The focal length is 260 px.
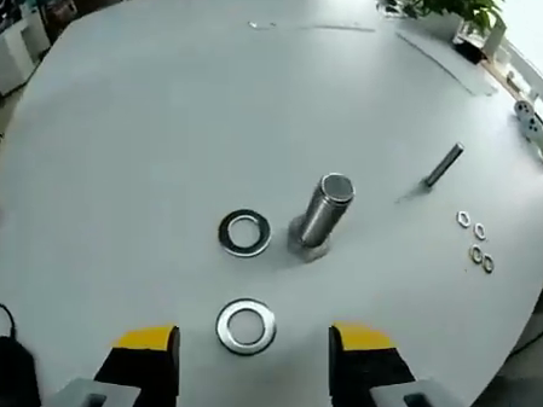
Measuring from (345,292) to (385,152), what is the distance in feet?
0.485

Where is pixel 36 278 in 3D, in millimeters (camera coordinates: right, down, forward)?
(-188, 59, 134)

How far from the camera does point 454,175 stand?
0.235 metres

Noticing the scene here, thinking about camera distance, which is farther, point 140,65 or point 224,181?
point 140,65

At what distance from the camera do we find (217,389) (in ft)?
0.396

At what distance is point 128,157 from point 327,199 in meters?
0.179

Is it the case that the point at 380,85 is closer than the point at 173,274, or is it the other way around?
the point at 173,274

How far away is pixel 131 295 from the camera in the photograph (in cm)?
14.4

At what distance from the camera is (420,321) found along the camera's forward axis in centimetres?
15.2

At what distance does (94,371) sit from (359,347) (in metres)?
0.163

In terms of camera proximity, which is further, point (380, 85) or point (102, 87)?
point (380, 85)

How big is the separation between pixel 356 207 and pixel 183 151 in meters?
0.152

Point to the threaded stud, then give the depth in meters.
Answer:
[323, 215], 0.131 meters

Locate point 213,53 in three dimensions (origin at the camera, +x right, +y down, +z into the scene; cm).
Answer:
(-7.7, -21.3, 31.0)

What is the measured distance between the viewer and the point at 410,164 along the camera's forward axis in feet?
0.760

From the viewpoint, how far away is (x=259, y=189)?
0.647ft

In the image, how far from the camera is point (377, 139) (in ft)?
0.800

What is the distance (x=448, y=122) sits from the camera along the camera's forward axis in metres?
0.292
